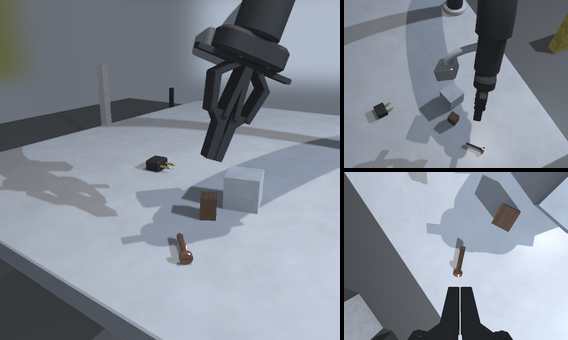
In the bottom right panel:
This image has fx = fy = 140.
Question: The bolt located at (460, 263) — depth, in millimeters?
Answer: around 225 millimeters

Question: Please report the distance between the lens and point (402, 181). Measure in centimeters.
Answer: around 23.0 centimeters

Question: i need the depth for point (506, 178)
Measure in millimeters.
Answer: around 175 millimeters

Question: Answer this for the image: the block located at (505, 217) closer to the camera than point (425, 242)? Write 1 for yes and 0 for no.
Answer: 1

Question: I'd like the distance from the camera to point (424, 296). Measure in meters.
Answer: around 1.483 meters

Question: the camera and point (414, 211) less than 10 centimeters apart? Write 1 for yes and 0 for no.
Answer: 0

